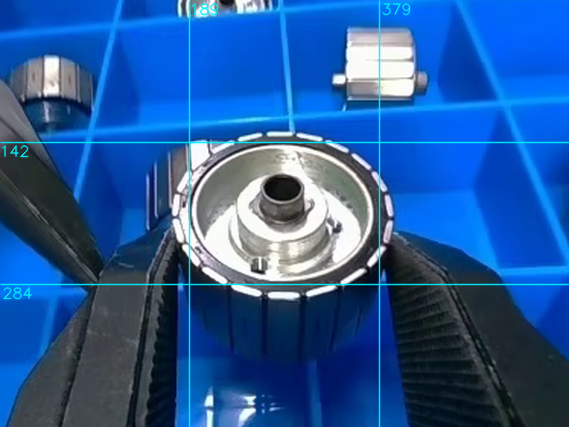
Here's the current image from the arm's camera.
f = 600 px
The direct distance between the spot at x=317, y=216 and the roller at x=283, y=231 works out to 0.2 in.
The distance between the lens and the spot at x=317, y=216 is 3.6 in.
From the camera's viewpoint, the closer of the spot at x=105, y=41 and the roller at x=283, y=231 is the roller at x=283, y=231.
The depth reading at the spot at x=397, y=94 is 6.8 in.
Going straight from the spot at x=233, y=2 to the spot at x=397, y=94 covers 2.7 in.
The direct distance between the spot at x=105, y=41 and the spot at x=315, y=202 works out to 4.7 in.
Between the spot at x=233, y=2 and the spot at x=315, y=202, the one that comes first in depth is the spot at x=315, y=202.
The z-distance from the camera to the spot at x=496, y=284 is 3.1 in.
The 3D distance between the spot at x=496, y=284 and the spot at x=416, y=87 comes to 4.3 in.
